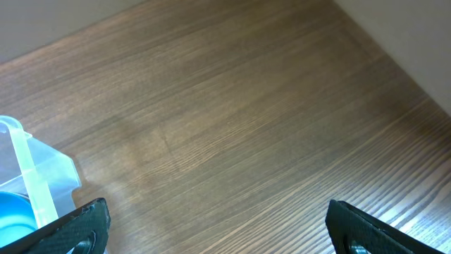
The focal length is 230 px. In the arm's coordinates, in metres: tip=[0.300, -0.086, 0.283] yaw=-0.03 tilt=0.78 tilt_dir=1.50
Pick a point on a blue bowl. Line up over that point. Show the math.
Blue bowl: at (17, 221)
Spot straight below the gripper: (217, 209)
Error right in the image ~ -0.283 m
Error up in the image ~ -0.018 m
Image right, in the arm's axes = (cos(yaw), sin(yaw)) = (cos(-0.03), sin(-0.03)) = (1.000, -0.030)
Image up, in the arm's axes = (-sin(yaw), cos(yaw)) = (0.030, 1.000)
Move = error right * image right + error up * image up = -0.283 * (1.000, -0.030) + (-0.018) * (0.030, 1.000) = (-0.284, -0.010) m
New position = tip + move = (0.300, -0.086) + (-0.284, -0.010) = (0.016, -0.096) m
Distance to move = sqrt((-0.284)**2 + (-0.010)**2) = 0.284 m
Lined up already (within 0.02 m)? 0.284 >= 0.02, so no
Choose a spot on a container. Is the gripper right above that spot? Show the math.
Container: at (39, 178)
Spot straight below the gripper: (217, 209)
Error right in the image ~ -0.207 m
Error up in the image ~ 0.031 m
Image right, in the arm's axes = (cos(yaw), sin(yaw)) = (cos(-0.03), sin(-0.03)) = (1.000, -0.030)
Image up, in the arm's axes = (-sin(yaw), cos(yaw)) = (0.030, 1.000)
Move = error right * image right + error up * image up = -0.207 * (1.000, -0.030) + 0.031 * (0.030, 1.000) = (-0.206, 0.037) m
New position = tip + move = (0.300, -0.086) + (-0.206, 0.037) = (0.094, -0.049) m
Distance to move = sqrt((-0.206)**2 + 0.037**2) = 0.209 m
Lined up (within 0.02 m)? 0.209 >= 0.02, so no
